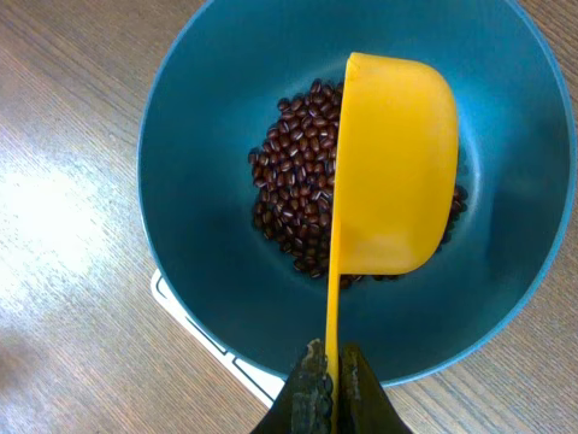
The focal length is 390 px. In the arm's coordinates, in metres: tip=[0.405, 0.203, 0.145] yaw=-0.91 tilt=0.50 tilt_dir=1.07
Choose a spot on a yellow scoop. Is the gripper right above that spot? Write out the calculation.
Yellow scoop: at (397, 127)
Spot straight below the gripper: (383, 289)
Error right in the picture ~ 0.013 m
Error up in the picture ~ 0.059 m
Picture right, in the arm's axes = (cos(yaw), sin(yaw)) = (cos(-0.91), sin(-0.91)) = (0.614, -0.790)
Picture up, in the arm's axes = (-sin(yaw), cos(yaw)) = (0.790, 0.614)
Move = error right * picture right + error up * picture up = 0.013 * (0.614, -0.790) + 0.059 * (0.790, 0.614) = (0.055, 0.026) m
Target = tip + move = (0.405, 0.203) + (0.055, 0.026) = (0.460, 0.229) m
Distance to move = sqrt(0.055**2 + 0.026**2) = 0.061 m
Lined up (within 0.02 m)? 0.061 >= 0.02, so no
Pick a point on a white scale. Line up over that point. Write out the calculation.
White scale: at (261, 383)
Spot straight below the gripper: (383, 289)
Error right in the picture ~ -0.079 m
Error up in the picture ~ -0.068 m
Picture right, in the arm's axes = (cos(yaw), sin(yaw)) = (cos(-0.91), sin(-0.91)) = (0.614, -0.790)
Picture up, in the arm's axes = (-sin(yaw), cos(yaw)) = (0.790, 0.614)
Move = error right * picture right + error up * picture up = -0.079 * (0.614, -0.790) + (-0.068) * (0.790, 0.614) = (-0.102, 0.021) m
Target = tip + move = (0.405, 0.203) + (-0.102, 0.021) = (0.303, 0.224) m
Distance to move = sqrt((-0.102)**2 + 0.021**2) = 0.104 m
Lined up to begin with (within 0.02 m)? 0.104 >= 0.02, so no
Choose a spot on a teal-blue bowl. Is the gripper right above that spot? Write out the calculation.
Teal-blue bowl: at (257, 47)
Spot straight below the gripper: (383, 289)
Error right in the picture ~ -0.057 m
Error up in the picture ~ 0.117 m
Picture right, in the arm's axes = (cos(yaw), sin(yaw)) = (cos(-0.91), sin(-0.91)) = (0.614, -0.790)
Picture up, in the arm's axes = (-sin(yaw), cos(yaw)) = (0.790, 0.614)
Move = error right * picture right + error up * picture up = -0.057 * (0.614, -0.790) + 0.117 * (0.790, 0.614) = (0.057, 0.117) m
Target = tip + move = (0.405, 0.203) + (0.057, 0.117) = (0.462, 0.320) m
Distance to move = sqrt(0.057**2 + 0.117**2) = 0.130 m
Lined up (within 0.02 m)? 0.130 >= 0.02, so no
